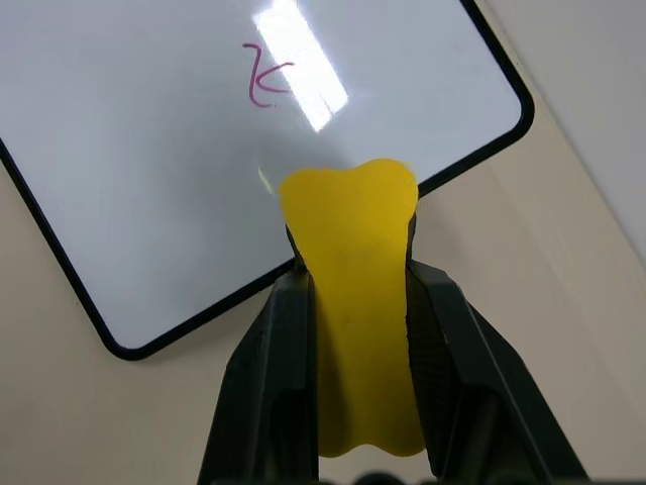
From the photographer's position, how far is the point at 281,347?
6.6 cm

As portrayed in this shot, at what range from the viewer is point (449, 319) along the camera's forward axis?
2.72 inches

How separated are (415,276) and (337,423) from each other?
0.117 feet

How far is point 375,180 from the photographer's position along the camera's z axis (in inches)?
3.78

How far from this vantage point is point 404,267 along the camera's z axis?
0.295 feet

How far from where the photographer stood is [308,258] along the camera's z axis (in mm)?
90

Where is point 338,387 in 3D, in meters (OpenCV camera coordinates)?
(0.004, 0.030, 0.083)

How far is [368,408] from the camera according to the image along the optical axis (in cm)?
8.4

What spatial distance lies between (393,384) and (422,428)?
0.40 inches

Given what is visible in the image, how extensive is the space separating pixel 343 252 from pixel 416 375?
0.03 m

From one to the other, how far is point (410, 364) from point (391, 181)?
1.67 inches

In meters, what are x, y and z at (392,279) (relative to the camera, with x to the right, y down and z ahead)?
(0.016, 0.008, 0.088)

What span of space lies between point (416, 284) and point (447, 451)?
0.101 ft

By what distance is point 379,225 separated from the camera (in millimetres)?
92

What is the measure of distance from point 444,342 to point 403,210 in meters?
0.04

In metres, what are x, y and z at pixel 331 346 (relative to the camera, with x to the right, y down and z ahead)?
(0.003, 0.022, 0.083)

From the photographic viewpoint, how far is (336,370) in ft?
0.27

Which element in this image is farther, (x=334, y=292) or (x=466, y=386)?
(x=334, y=292)

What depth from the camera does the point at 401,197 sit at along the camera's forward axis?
9.6 cm

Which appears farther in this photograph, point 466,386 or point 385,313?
point 385,313
